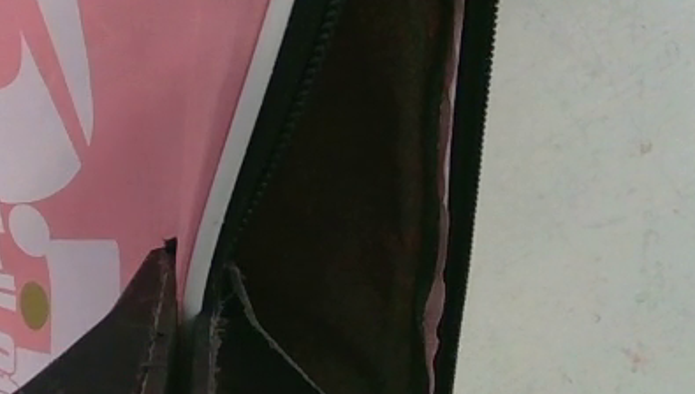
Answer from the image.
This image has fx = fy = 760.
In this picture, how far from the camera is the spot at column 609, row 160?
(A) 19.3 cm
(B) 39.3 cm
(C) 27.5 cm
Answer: (C)
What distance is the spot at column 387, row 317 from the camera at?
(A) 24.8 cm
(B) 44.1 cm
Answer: (A)
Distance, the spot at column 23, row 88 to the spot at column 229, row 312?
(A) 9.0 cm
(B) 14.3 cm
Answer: (B)
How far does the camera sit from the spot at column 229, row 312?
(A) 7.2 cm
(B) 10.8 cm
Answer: (B)
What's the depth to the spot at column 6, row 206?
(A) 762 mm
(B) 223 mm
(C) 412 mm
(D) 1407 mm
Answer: (B)
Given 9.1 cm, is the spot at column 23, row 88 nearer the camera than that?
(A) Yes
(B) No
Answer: (B)
